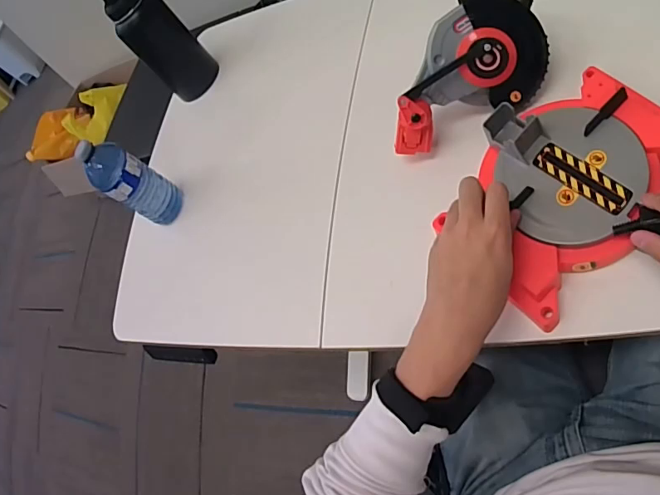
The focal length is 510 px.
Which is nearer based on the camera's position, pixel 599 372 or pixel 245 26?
pixel 599 372

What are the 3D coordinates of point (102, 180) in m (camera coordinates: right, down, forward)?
(-0.336, -0.088, 0.682)

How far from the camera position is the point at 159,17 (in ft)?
2.533

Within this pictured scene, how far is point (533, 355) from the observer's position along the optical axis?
1.920ft

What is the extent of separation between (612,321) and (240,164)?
557mm

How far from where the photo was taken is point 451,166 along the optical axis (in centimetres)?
57.6

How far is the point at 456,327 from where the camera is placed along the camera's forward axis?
1.296ft

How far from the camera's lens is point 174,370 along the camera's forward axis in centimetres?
179.3

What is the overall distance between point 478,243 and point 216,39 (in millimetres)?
768

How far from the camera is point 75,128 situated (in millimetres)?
1883

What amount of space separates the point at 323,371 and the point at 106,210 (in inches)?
57.44

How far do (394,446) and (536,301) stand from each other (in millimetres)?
184

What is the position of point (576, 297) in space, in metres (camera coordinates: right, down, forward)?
(0.235, 0.051, 0.452)

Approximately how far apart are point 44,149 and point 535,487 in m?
2.362

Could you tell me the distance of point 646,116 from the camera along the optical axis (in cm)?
42.6

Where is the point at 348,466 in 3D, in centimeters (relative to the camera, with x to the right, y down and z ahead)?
(0.5, 18.8, 41.9)

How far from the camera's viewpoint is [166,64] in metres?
0.827

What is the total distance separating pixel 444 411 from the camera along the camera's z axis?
413 mm

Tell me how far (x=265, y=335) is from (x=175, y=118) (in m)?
0.482
